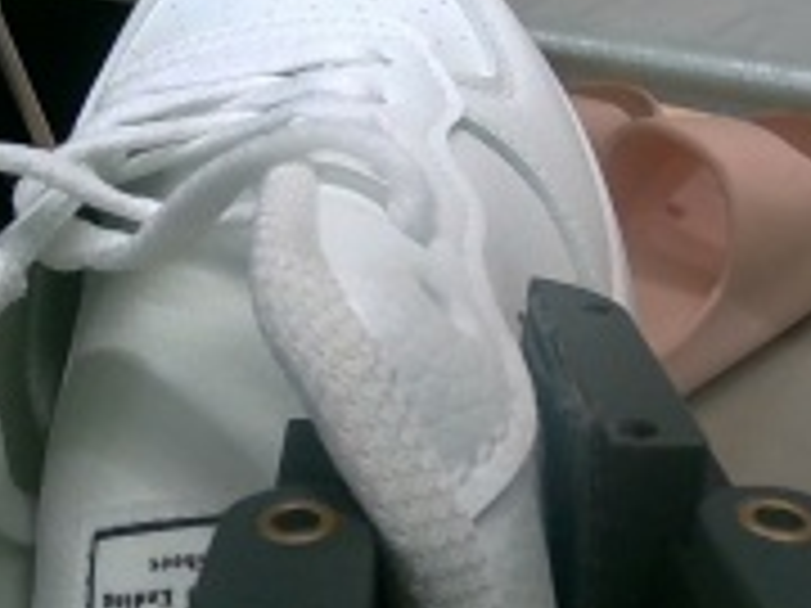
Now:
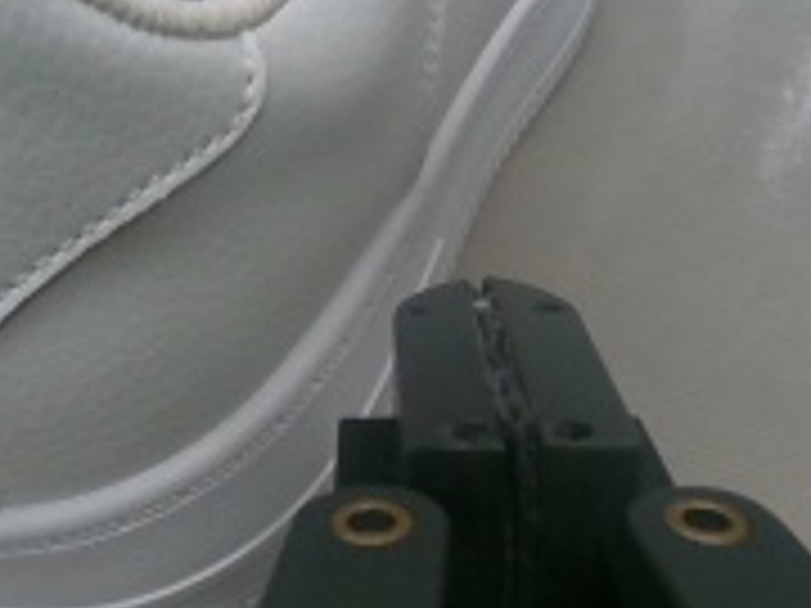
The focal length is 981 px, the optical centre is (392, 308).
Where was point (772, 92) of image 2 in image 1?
out of view
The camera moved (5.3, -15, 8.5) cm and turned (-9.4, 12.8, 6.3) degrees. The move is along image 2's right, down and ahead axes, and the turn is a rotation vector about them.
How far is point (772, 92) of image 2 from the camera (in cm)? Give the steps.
In image 1: out of view, so can't triangulate
Depth by eye ≈ 21.3 cm
